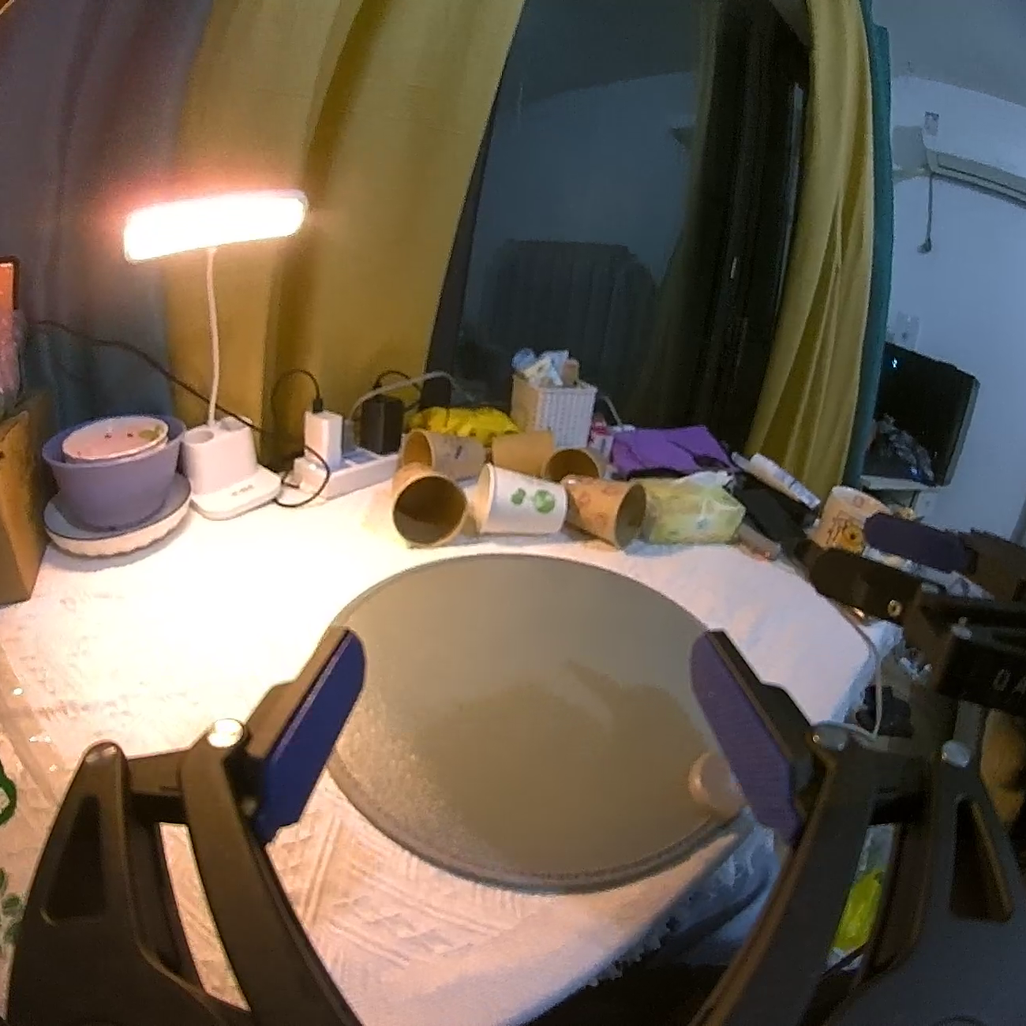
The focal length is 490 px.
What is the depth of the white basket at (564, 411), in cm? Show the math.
Physical span ≈ 11.8 cm
Edges: (511, 408), (592, 417)
Span in pixels = √((592 - 511)² + (417 - 408)²) = 81 px
Depth = focal length · physical span / span in pixels = 490 · 11.8 / 81 = 71.4 cm
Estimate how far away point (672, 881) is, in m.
0.18
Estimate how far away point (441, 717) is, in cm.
27.2
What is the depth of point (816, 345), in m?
1.00
